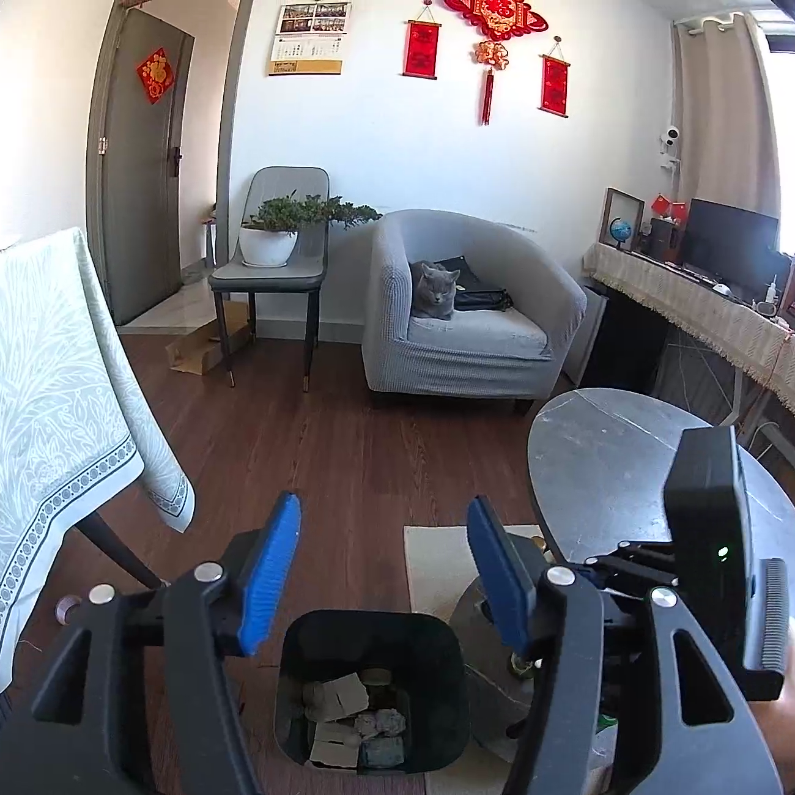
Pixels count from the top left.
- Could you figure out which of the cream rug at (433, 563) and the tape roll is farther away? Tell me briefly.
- Probably the cream rug.
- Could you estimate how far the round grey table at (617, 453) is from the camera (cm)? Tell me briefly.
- 36.9 cm, roughly.
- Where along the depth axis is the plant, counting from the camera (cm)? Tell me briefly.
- The depth is 110.3 cm.
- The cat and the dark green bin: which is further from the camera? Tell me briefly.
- Probably the cat.
